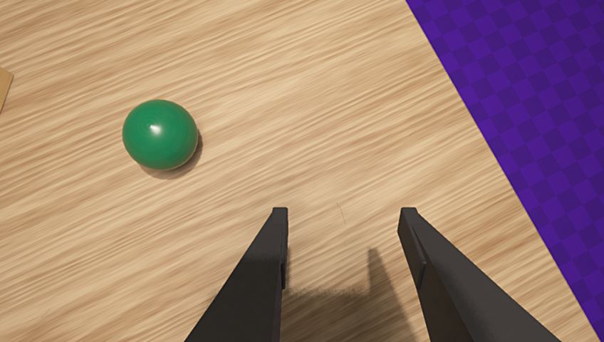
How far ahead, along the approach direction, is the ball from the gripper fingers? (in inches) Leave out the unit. 2.6
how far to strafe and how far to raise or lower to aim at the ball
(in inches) left by 3.4 / up by 0.1
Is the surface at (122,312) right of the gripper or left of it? left
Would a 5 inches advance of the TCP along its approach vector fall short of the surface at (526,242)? no
